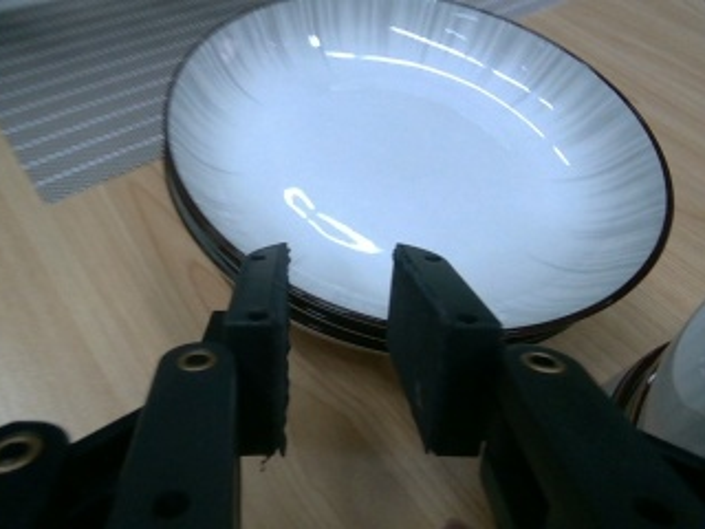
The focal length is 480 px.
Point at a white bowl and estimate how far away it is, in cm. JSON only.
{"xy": [384, 122], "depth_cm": 22.5}
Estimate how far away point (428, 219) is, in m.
0.200
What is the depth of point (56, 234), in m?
0.188
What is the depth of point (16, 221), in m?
0.189
